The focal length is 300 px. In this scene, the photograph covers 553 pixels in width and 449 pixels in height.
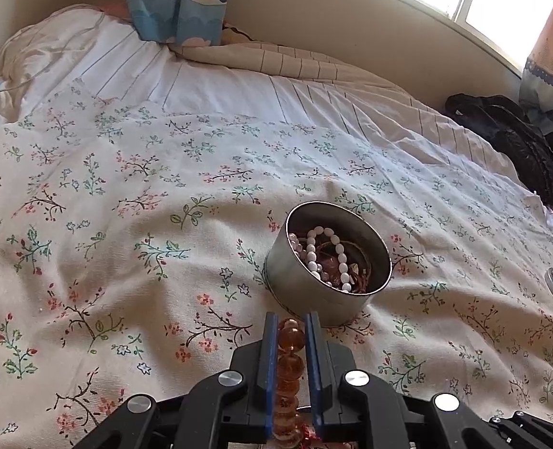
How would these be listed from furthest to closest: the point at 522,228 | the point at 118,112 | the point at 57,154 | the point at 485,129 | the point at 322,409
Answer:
the point at 485,129
the point at 522,228
the point at 118,112
the point at 57,154
the point at 322,409

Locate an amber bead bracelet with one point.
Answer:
(290,376)

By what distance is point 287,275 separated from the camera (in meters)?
0.22

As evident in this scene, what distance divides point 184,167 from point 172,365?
0.757 feet

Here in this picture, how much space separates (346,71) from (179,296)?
2.782 feet

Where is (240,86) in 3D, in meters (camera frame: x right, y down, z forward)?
(-0.086, -0.326, 0.637)

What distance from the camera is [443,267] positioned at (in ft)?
0.91

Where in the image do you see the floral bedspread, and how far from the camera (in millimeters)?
(98,270), 199 millimeters

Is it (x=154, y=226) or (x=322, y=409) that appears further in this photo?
(x=154, y=226)

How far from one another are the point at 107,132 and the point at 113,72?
0.975 ft

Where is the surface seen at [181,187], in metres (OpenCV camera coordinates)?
(-0.095, -0.038, 0.285)

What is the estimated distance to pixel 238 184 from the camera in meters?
0.31

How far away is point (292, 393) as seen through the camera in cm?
11.5

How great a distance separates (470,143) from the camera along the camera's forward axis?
70.9cm

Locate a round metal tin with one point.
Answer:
(328, 266)

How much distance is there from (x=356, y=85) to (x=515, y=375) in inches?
31.81

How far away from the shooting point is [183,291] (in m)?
0.19

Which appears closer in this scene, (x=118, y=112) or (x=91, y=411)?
(x=91, y=411)

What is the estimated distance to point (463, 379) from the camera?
19.0 centimetres

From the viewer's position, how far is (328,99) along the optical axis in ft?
2.24
